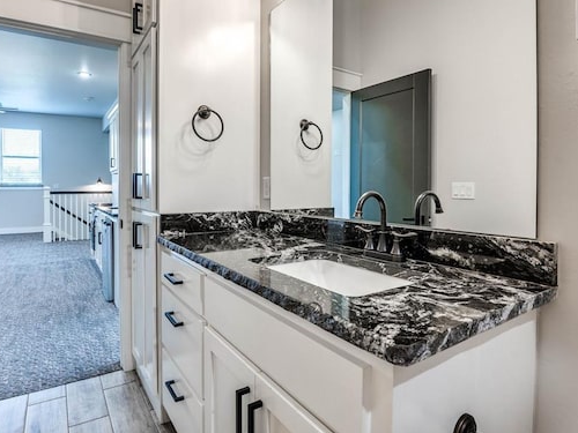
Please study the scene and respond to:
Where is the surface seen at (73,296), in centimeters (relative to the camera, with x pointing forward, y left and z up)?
(349, 216, -79)

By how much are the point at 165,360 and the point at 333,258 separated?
0.93 meters

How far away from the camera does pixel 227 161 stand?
71.4 inches

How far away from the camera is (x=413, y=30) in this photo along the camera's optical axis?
1.18m

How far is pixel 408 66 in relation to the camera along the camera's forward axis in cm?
119

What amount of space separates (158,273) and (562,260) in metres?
1.47

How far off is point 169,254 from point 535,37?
1.40 meters

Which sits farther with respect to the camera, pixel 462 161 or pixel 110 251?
pixel 110 251

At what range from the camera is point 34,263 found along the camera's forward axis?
185 inches

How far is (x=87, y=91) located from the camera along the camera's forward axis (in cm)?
565

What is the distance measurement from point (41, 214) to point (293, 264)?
8.20 metres

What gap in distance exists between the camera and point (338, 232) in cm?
148

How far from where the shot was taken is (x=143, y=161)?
1798 millimetres

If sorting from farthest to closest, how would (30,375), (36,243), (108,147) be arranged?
(108,147), (36,243), (30,375)

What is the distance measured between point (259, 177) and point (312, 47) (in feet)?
2.28

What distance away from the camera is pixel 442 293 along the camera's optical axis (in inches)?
32.8

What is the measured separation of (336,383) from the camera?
0.67 meters

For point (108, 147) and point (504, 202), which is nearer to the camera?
point (504, 202)

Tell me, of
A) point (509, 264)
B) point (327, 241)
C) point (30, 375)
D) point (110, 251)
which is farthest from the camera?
point (110, 251)

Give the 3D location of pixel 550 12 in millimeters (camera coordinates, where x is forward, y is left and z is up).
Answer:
(862, -609, 482)

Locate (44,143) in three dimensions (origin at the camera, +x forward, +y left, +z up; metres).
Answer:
(7.27, 5.27, 1.57)

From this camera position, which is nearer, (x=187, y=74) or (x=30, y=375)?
(x=187, y=74)

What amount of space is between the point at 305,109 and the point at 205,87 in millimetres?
508
